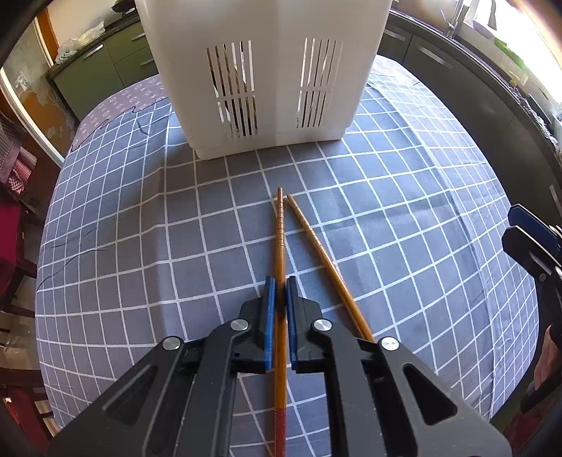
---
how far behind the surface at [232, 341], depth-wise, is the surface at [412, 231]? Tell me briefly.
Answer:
7.6 centimeters more distance.
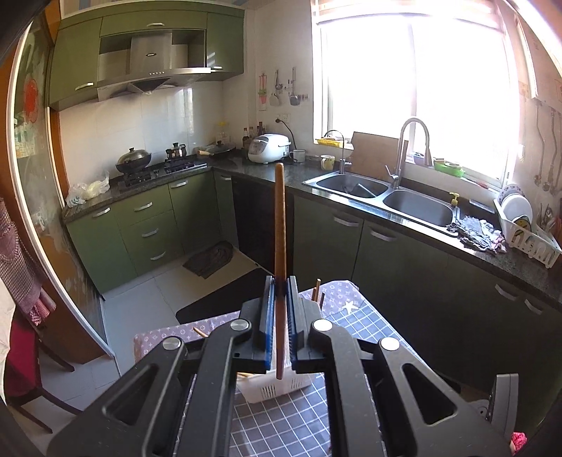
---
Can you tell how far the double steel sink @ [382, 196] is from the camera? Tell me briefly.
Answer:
Estimated at 96.7 centimeters.
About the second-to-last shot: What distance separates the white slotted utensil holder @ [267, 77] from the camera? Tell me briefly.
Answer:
Roughly 10.6 centimeters.
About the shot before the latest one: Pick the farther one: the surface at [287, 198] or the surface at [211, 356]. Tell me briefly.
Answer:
Probably the surface at [287, 198].
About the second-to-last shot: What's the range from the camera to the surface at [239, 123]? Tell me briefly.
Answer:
Depth: 13.7 centimeters.
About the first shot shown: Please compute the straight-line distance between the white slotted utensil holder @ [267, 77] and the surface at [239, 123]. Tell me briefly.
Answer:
My estimate is 4.1 centimeters.
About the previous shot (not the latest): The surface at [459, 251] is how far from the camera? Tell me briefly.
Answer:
Estimated at 14.0 centimeters.
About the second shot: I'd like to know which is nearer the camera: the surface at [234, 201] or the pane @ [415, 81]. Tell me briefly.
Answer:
The pane @ [415, 81] is the nearer one.
